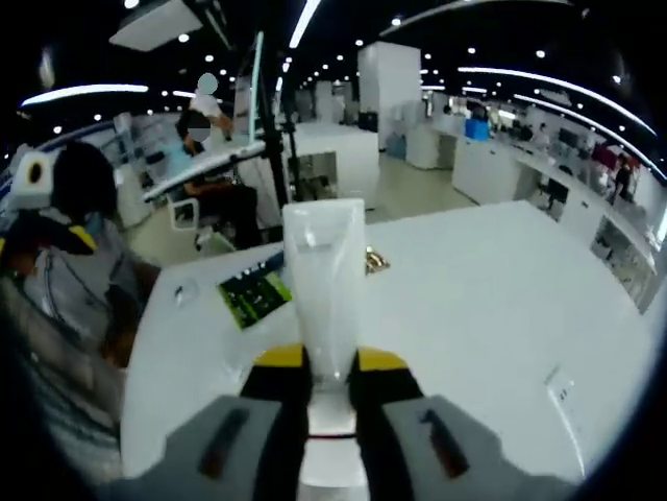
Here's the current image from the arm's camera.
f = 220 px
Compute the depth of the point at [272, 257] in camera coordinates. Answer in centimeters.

38.6

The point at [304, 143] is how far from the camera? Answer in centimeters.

154.7

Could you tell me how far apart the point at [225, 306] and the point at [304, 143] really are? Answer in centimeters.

154.4

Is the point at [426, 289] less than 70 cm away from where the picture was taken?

yes

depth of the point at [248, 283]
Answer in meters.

0.335

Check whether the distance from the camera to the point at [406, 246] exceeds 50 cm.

no

